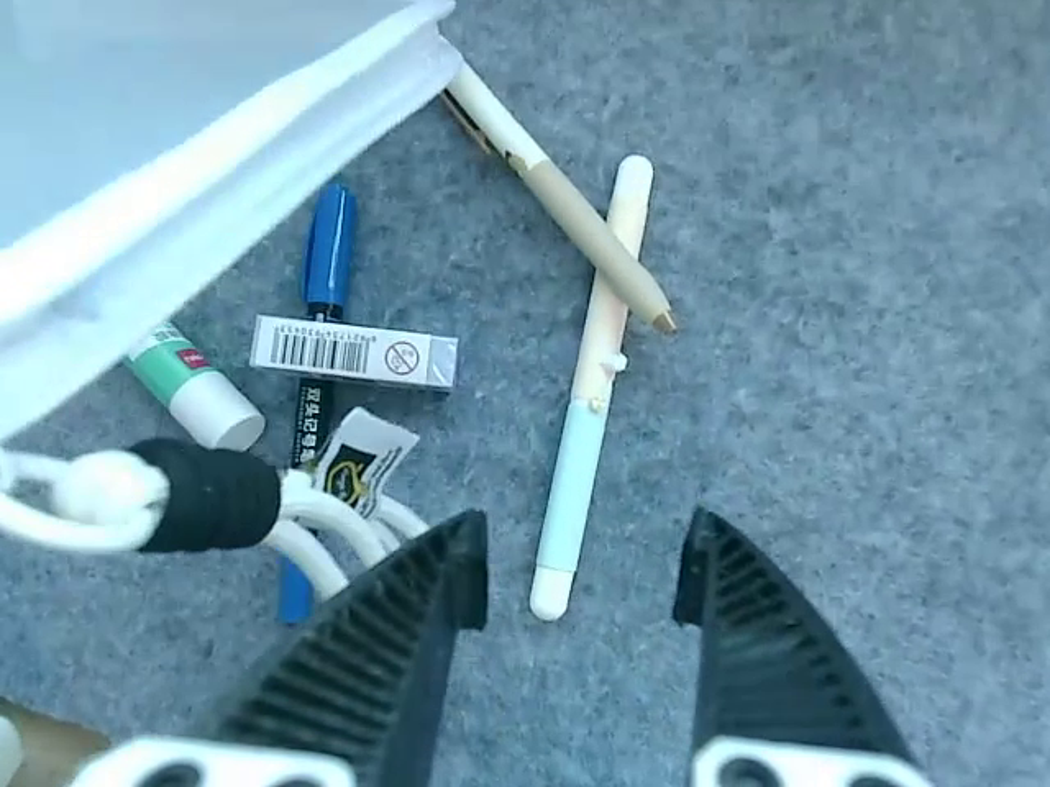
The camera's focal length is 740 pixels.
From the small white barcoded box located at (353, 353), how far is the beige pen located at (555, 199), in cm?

Roughly 7.6 centimeters in a straight line.

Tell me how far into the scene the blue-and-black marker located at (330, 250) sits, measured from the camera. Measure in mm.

Around 241 millimeters.

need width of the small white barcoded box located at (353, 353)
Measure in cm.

Approximately 1.6 centimeters.

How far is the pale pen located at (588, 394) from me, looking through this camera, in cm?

Its depth is about 22.4 centimeters.

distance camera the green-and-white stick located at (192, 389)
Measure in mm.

Its depth is about 236 millimeters.

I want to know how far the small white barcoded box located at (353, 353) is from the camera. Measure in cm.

It's roughly 22.1 centimeters from the lens.

